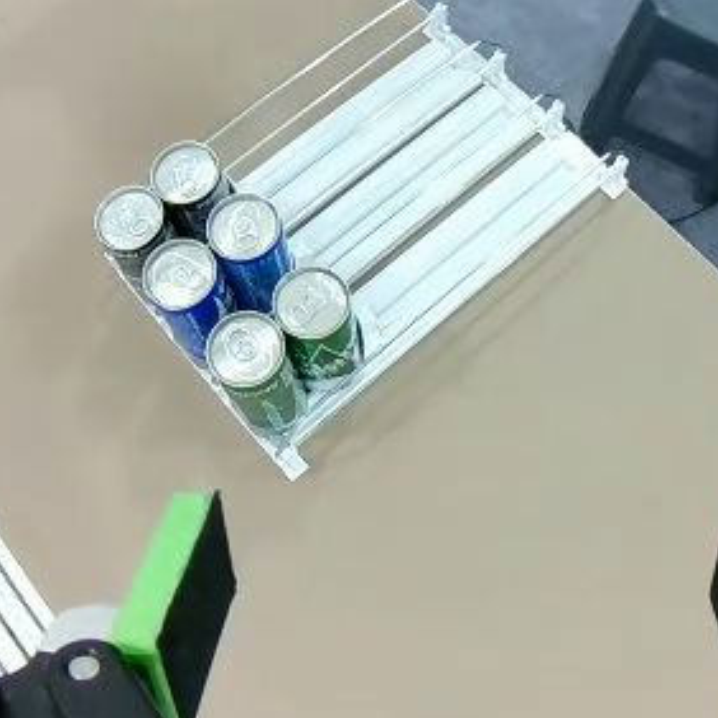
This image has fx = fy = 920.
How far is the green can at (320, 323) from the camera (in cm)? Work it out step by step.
Physical span ≈ 4.5 cm
Endpoints: (287, 333), (353, 314)
Span in pixels = sqrt((353 - 287)^2 + (333 - 314)^2) = 69 px
Distance = focal length * physical span / span in pixels = 920 * 4.5 / 69 = 60.0 cm
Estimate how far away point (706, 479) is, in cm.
69.1
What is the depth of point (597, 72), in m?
1.934
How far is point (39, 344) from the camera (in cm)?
72.2
